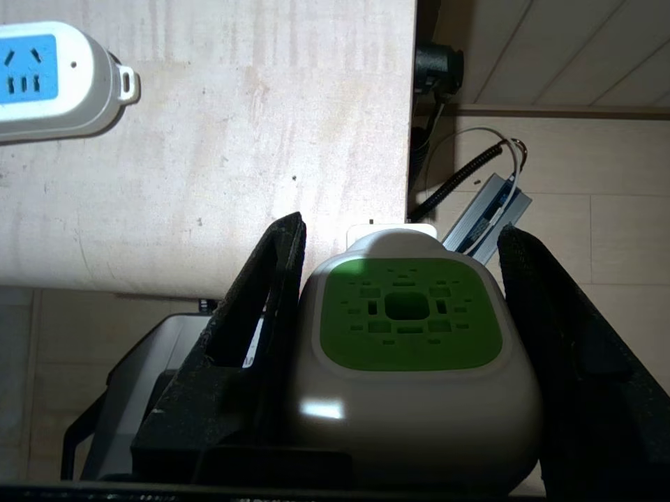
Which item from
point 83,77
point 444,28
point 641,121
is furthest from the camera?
point 641,121

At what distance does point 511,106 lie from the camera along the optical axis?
99.6cm

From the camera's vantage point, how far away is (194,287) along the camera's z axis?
0.279m

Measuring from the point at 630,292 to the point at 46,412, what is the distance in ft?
4.599

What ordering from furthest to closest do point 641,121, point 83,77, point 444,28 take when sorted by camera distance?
point 641,121 > point 444,28 > point 83,77

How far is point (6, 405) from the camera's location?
1.119 m

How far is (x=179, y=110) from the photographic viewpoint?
0.282 metres

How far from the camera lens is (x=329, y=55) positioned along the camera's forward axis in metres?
0.275

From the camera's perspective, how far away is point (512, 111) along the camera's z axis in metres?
1.019

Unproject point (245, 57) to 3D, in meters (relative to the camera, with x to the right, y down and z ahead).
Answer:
(-0.055, -0.120, 0.282)

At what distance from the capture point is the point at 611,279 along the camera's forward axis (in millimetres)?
983

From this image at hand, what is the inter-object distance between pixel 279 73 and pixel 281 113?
0.086 ft

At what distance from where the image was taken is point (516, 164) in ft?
3.404

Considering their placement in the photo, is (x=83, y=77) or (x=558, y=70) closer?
(x=83, y=77)

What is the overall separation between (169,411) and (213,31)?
10.83 inches

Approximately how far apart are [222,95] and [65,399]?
1103 millimetres

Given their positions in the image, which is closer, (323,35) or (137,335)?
(323,35)

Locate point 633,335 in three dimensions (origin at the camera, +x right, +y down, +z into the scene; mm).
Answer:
(673, 192, 963)

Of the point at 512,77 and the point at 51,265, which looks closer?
the point at 51,265

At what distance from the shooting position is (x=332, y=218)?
10.31 inches

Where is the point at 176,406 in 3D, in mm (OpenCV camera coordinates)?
(-25, 25, 73)

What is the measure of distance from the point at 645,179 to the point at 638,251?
17.2 cm

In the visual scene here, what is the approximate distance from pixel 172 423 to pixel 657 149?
1.249 meters
